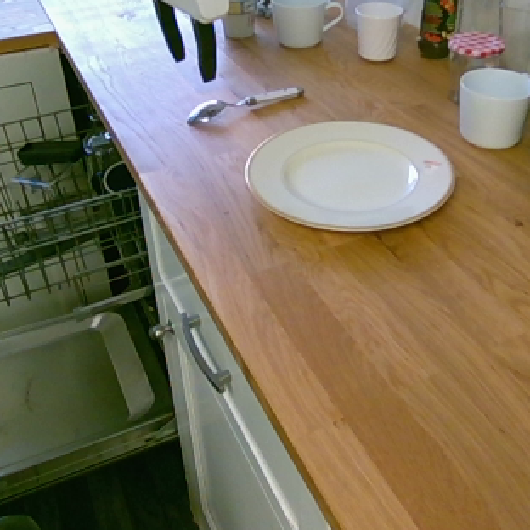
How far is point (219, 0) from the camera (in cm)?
76.3
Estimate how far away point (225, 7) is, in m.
0.771
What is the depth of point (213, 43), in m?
0.833
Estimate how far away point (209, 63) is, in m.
0.848
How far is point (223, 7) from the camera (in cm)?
76.9
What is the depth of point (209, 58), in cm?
84.4
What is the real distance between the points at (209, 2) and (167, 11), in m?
0.147
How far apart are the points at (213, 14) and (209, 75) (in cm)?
11.2
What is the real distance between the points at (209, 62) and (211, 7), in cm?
10.0
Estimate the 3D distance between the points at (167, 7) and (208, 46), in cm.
10.0
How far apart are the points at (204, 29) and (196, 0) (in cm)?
6.4
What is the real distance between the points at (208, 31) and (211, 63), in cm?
4.7
